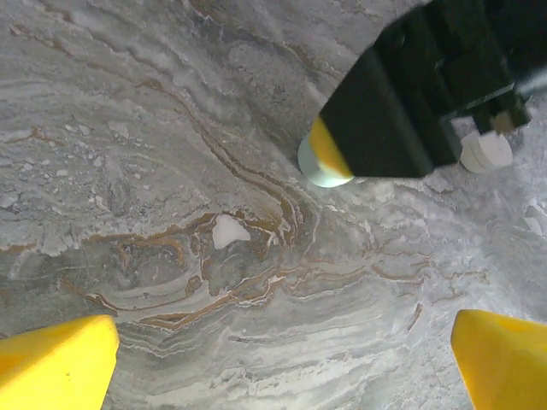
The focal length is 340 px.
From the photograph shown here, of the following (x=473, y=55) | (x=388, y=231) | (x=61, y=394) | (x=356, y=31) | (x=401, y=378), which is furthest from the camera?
(x=356, y=31)

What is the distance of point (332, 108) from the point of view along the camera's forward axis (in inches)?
6.01

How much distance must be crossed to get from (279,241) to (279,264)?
1.3cm

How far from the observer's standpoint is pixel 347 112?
0.490ft

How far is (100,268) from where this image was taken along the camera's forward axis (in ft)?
0.478

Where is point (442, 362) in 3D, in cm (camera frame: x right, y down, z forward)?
(11.7, 11.2, 23.6)

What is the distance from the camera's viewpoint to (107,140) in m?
0.163

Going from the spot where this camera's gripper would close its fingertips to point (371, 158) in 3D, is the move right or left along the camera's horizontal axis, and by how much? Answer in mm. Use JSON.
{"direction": "right", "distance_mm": 42}

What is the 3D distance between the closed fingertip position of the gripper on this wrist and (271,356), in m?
0.092

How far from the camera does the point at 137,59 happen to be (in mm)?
183

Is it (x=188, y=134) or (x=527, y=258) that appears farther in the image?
(x=527, y=258)

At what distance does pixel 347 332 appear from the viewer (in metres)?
0.202

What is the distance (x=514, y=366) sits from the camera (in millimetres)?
70

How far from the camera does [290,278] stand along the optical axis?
193mm

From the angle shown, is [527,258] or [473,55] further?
[527,258]

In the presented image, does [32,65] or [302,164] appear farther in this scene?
[302,164]

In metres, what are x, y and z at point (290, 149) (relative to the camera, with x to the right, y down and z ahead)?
(0.008, -0.037, 0.221)

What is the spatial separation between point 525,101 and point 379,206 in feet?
0.380

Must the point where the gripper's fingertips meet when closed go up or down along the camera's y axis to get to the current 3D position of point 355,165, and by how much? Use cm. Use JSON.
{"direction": "up", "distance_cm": 5.4}

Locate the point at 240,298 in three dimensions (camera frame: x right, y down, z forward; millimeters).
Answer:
(-19, 48, 174)

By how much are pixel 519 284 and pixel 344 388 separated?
23.3 centimetres

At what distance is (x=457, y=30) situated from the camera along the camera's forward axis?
0.123m

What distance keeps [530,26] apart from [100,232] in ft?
0.649

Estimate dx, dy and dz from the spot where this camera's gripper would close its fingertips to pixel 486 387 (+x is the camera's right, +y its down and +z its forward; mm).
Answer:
(48, 8, -14)

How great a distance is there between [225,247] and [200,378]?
6.3 cm

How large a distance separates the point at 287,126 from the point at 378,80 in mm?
96

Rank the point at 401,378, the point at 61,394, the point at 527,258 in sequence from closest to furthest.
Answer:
the point at 61,394, the point at 401,378, the point at 527,258
